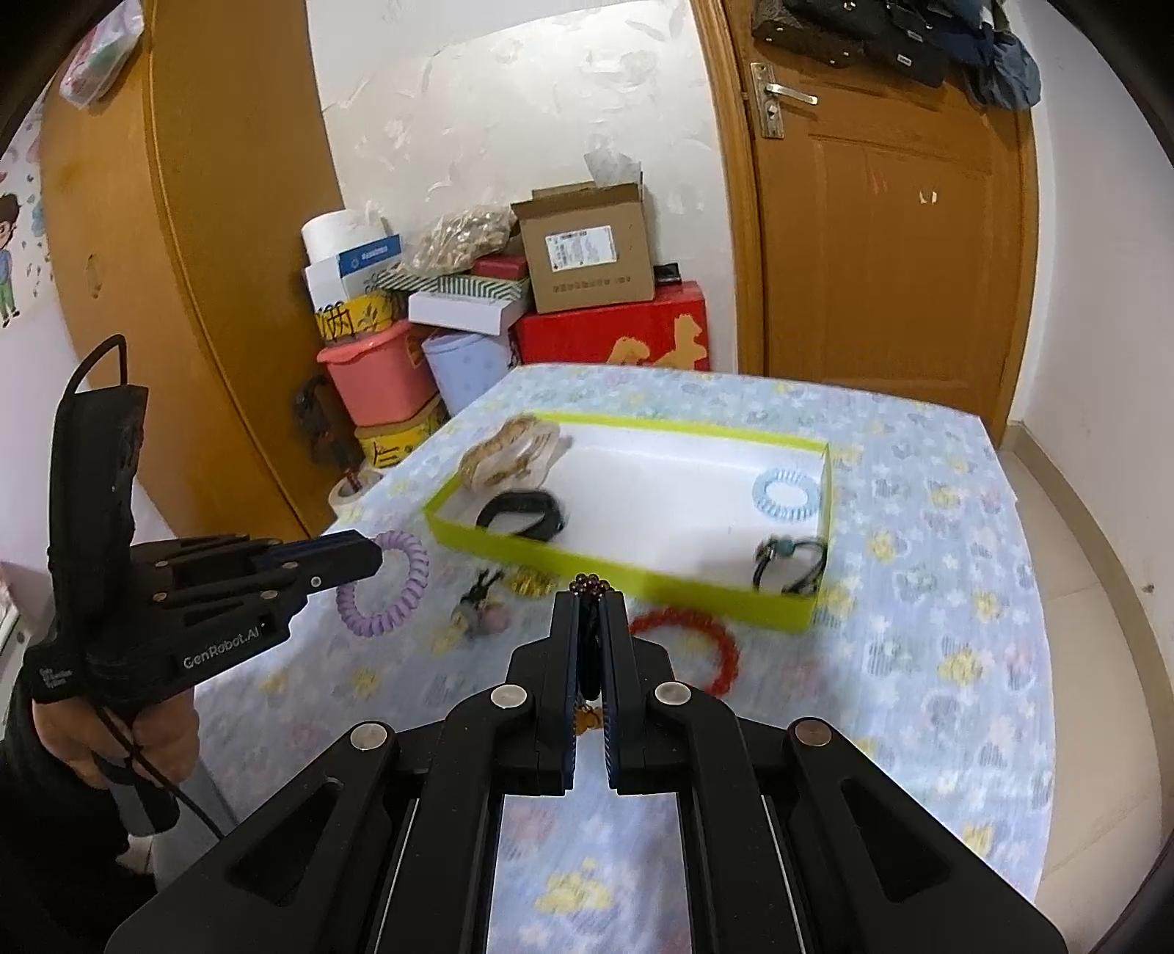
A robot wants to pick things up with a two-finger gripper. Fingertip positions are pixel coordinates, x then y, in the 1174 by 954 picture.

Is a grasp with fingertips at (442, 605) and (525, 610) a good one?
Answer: Yes

